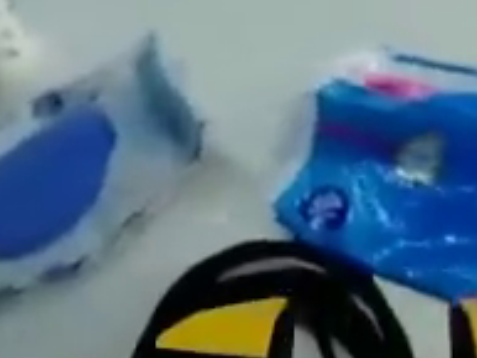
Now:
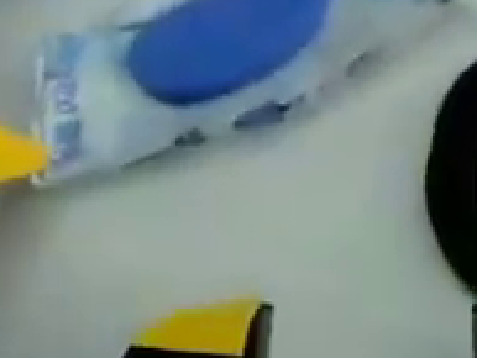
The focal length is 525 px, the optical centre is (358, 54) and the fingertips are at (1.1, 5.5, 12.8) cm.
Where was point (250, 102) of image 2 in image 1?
[48, 261]
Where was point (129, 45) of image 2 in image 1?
out of view
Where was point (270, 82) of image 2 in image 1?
[64, 242]
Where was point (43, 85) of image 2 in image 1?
out of view
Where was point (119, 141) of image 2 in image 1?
out of view
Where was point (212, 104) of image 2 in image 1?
[22, 260]
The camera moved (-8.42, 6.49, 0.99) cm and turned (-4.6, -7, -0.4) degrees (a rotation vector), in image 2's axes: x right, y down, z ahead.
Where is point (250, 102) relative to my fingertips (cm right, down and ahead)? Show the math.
Same point in image 1: (48, 261)
Lens distortion: too large to triangulate
Estimated depth: about 21.1 cm
Right of the camera = (x - centre x) * depth / focal length = (250 - 358) * 21.1 / 525 = -4.3 cm
Down from the camera = (y - centre y) * depth / focal length = (102 - 54) * 21.1 / 525 = 1.9 cm
Offset = (right, down, depth) - fingertips = (-4.3, 1.9, 21.1) - (1.1, 5.5, 12.8) = (-5.4, -3.6, 8.3) cm
Is that point where the fingertips would close? no
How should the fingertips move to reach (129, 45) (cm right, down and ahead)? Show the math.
Same point in image 1: out of view, so can't triangulate
Estimated depth: about 25.4 cm
Right of the camera: about -11.9 cm
Down from the camera: about -0.5 cm
Offset = (right, down, depth) - fingertips = (-11.9, -0.5, 25.4) - (1.1, 5.5, 12.8) = (-13.0, -6.0, 12.6) cm
Is that point where the fingertips would close? no
